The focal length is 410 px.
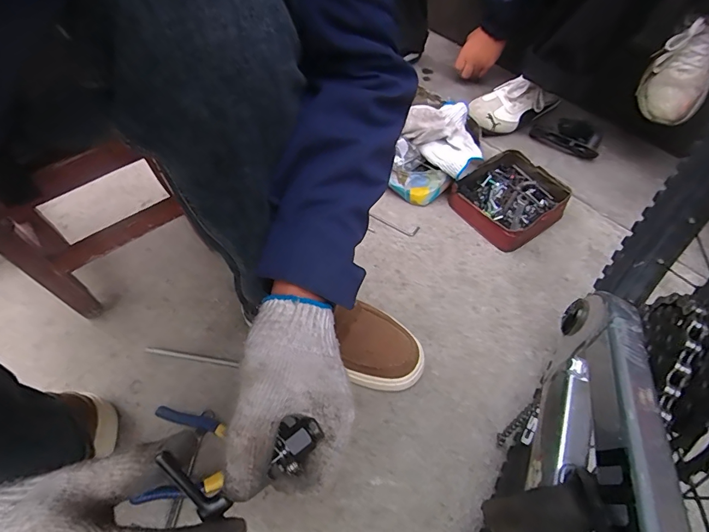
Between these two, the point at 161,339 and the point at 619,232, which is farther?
the point at 619,232

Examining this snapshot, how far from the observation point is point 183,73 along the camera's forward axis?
8.76 inches

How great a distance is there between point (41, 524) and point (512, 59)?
1.020 meters

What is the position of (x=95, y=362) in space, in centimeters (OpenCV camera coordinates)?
(-38.3, 14.3, 61.1)

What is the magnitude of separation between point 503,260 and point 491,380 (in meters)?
0.214

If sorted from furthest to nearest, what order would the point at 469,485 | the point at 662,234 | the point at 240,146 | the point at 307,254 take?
the point at 469,485 → the point at 662,234 → the point at 307,254 → the point at 240,146

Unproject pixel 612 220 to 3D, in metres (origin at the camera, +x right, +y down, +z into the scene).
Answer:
(0.447, -0.078, 0.718)

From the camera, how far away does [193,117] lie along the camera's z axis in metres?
0.246

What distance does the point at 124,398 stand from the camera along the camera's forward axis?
576mm

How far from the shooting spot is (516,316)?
62.6cm

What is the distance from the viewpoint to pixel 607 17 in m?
0.782

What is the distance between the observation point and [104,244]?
58.2cm

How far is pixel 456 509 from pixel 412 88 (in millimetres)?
464

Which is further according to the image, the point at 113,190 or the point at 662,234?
the point at 113,190

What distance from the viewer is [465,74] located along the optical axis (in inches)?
41.71

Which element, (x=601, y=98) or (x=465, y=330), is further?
(x=601, y=98)

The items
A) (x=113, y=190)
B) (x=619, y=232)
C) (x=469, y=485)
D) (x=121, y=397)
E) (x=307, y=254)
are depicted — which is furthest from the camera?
(x=113, y=190)

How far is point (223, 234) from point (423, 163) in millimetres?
505

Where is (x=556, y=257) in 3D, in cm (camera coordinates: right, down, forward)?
(33.6, -1.4, 68.6)

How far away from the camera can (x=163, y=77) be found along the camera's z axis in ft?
0.732

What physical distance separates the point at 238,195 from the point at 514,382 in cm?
45.1

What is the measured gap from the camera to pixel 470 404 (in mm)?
558

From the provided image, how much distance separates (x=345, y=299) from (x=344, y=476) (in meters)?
0.319
